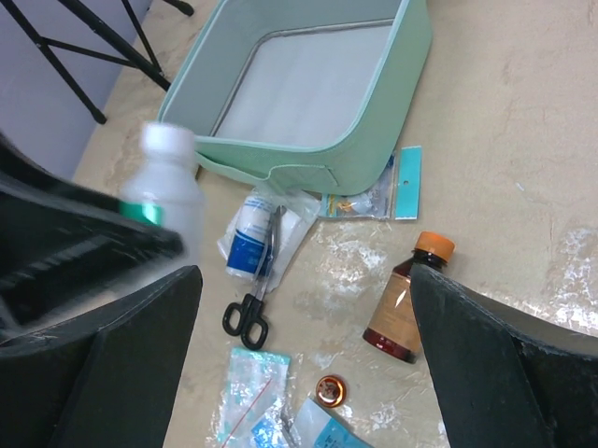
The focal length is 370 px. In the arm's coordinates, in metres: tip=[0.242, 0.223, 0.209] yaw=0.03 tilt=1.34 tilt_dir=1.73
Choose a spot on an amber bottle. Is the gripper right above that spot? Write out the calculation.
Amber bottle: pixel (391, 331)
Spot straight below the gripper: (401, 328)
Error right in the picture: about -0.007 m
Error up in the picture: about -0.003 m
Picture right, in the arm's axes = (cos(yaw), sin(yaw)) = (cos(0.03), sin(0.03)) = (1.000, 0.030)
Picture up, in the arm's axes = (-sin(yaw), cos(yaw)) = (-0.030, 1.000)
Move = error right * picture right + error up * picture up = -0.007 * (1.000, 0.030) + (-0.003) * (-0.030, 1.000) = (-0.007, -0.003) m
New position = tip + move = (0.242, 0.223) + (-0.007, -0.003) = (0.235, 0.220) m
Distance to move = sqrt((-0.007)^2 + (-0.003)^2) = 0.008 m
Lined up (within 0.02 m)? 0.008 < 0.02, so yes
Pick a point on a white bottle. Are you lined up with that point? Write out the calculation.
White bottle: pixel (164, 184)
Spot straight below the gripper: (401, 328)
Error right in the picture: about -0.075 m
Error up in the picture: about 0.056 m
Picture right, in the arm's axes = (cos(yaw), sin(yaw)) = (cos(0.03), sin(0.03)) = (1.000, 0.030)
Picture up, in the arm's axes = (-sin(yaw), cos(yaw)) = (-0.030, 1.000)
Move = error right * picture right + error up * picture up = -0.075 * (1.000, 0.030) + 0.056 * (-0.030, 1.000) = (-0.077, 0.054) m
New position = tip + move = (0.242, 0.223) + (-0.077, 0.054) = (0.165, 0.277) m
Distance to move = sqrt((-0.077)^2 + 0.054^2) = 0.094 m
Lined up (within 0.02 m)? 0.094 >= 0.02, so no
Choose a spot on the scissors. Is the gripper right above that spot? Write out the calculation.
Scissors: pixel (249, 310)
Spot straight below the gripper: (401, 328)
Error right in the picture: about -0.159 m
Error up in the picture: about 0.035 m
Picture right, in the arm's axes = (cos(yaw), sin(yaw)) = (cos(0.03), sin(0.03)) = (1.000, 0.030)
Picture up, in the arm's axes = (-sin(yaw), cos(yaw)) = (-0.030, 1.000)
Move = error right * picture right + error up * picture up = -0.159 * (1.000, 0.030) + 0.035 * (-0.030, 1.000) = (-0.160, 0.030) m
New position = tip + move = (0.242, 0.223) + (-0.160, 0.030) = (0.082, 0.253) m
Distance to move = sqrt((-0.160)^2 + 0.030^2) = 0.163 m
Lined up (within 0.02 m)? 0.163 >= 0.02, so no
